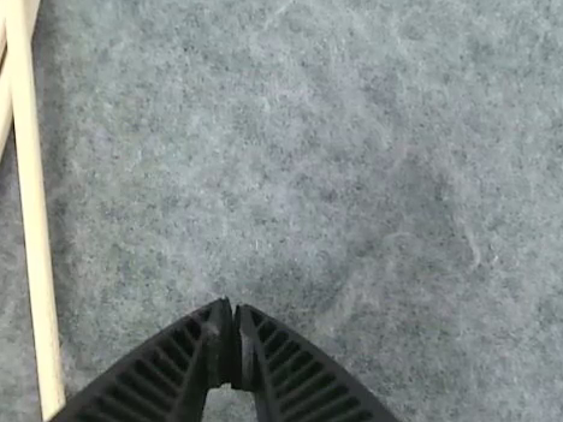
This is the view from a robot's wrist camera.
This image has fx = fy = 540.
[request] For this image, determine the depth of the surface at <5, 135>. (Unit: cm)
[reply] Approx. 14.7 cm.
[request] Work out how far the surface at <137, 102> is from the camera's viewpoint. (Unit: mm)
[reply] Approx. 164 mm.
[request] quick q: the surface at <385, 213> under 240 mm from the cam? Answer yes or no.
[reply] Yes.
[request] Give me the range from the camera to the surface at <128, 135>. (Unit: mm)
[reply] Approx. 162 mm.
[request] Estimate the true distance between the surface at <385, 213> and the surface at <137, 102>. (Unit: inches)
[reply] Approx. 3.4 in.
